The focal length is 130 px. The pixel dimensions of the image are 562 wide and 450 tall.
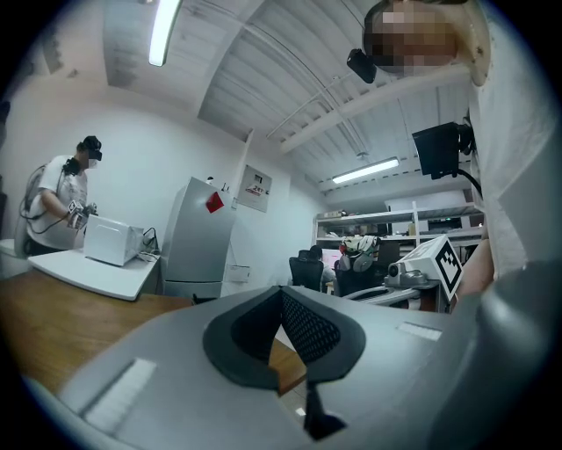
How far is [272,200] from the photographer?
2064mm

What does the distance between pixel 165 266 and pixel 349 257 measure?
1.487 m

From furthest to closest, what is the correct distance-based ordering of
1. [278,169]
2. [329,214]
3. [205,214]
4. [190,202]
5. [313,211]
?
[313,211] > [329,214] > [278,169] > [205,214] > [190,202]

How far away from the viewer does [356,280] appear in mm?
1003

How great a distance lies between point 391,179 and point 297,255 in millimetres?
2797

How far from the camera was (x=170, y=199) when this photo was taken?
1327mm

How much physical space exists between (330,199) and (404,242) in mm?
2228

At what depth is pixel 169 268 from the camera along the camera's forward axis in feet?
2.616

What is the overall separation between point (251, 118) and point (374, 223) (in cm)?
308.1

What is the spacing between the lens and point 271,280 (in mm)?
1938

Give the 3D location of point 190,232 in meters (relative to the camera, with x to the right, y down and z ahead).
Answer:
(-0.732, 0.075, 0.940)

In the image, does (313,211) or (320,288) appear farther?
(313,211)

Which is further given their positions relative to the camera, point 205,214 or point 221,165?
point 221,165

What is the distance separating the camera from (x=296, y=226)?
106.61 inches

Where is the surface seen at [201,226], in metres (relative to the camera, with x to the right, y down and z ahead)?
(-0.670, 0.027, 1.015)

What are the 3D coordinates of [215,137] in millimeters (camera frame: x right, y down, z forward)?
(-1009, -1314, 1704)

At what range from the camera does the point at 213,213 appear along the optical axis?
1.104 meters

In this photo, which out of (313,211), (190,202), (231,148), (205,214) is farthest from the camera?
(313,211)

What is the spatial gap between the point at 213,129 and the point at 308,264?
8.166 feet

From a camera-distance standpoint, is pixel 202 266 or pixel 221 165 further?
pixel 221 165

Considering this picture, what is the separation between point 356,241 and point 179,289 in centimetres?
149.5

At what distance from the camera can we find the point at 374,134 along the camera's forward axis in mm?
1641

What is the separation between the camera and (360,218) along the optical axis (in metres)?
2.363
